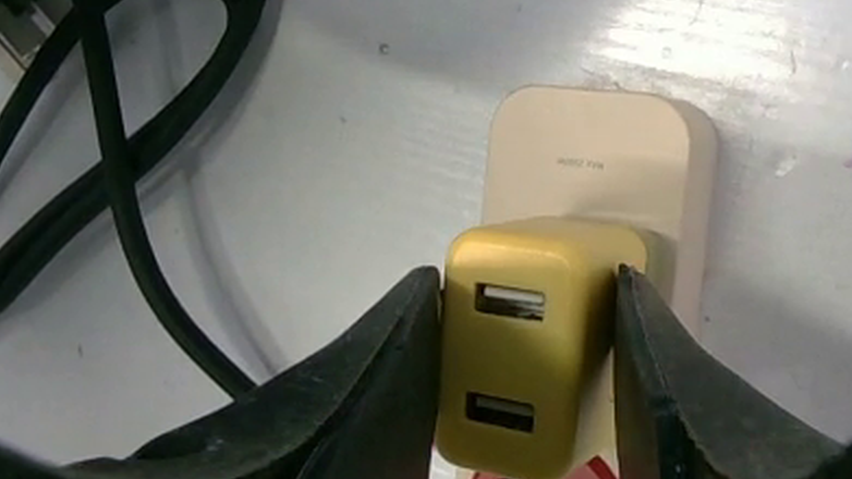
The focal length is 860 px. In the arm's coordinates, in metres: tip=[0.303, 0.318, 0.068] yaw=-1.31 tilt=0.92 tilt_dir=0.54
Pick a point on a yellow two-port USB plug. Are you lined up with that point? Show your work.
Yellow two-port USB plug: pixel (521, 369)
Going straight down, the gripper lands at: (527, 291)
Error right in the picture: about 0.007 m
Error up in the picture: about -0.010 m
Picture right, in the arm's axes = (cos(yaw), sin(yaw)) = (cos(-1.31), sin(-1.31)) = (0.258, -0.966)
Picture up, in the arm's axes = (-sin(yaw), cos(yaw)) = (0.966, 0.258)
Move = error right * picture right + error up * picture up = 0.007 * (0.258, -0.966) + (-0.010) * (0.966, 0.258) = (-0.008, -0.009) m
New position = tip + move = (0.303, 0.318) + (-0.008, -0.009) = (0.295, 0.309) m
Length of the move = sqrt((-0.008)^2 + (-0.009)^2) = 0.012 m
Lined up (within 0.02 m)? 0.012 < 0.02, so yes
